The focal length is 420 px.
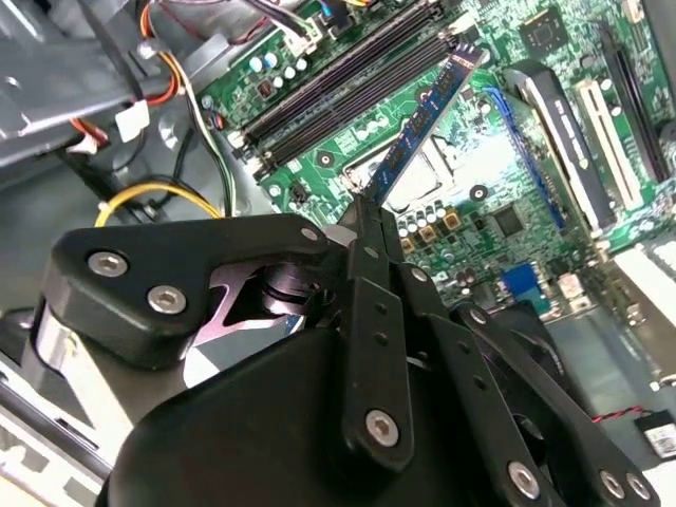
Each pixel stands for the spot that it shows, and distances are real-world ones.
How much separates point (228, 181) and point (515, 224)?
0.202 metres

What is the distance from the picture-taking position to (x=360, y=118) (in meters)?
0.269

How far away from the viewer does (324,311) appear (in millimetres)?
115

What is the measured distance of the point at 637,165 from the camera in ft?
0.862

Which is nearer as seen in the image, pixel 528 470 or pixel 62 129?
pixel 528 470

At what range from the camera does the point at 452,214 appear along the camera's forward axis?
0.286 m

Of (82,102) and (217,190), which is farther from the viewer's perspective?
(217,190)

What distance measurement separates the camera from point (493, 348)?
0.368 feet

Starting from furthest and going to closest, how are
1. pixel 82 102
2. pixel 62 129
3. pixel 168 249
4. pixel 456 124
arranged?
pixel 456 124
pixel 62 129
pixel 82 102
pixel 168 249

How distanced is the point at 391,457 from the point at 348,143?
238mm

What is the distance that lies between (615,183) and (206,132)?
0.864 feet

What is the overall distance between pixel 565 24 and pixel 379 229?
0.183 metres

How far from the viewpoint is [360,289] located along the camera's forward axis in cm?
9.7

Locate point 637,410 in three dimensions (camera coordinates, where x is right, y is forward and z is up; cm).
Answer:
(14.3, 19.6, -7.6)

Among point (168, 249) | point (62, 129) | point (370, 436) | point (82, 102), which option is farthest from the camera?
point (62, 129)

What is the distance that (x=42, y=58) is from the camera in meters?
0.177

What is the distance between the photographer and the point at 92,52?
0.204m

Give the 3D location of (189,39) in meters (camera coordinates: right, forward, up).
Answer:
(-0.095, 0.268, 0.136)

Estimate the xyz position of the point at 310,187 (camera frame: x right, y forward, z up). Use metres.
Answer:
(-0.019, 0.295, 0.044)

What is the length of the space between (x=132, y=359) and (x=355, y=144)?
0.228 metres

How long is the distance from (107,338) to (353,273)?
58 millimetres

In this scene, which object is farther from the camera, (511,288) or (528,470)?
(511,288)

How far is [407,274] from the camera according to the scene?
129 millimetres
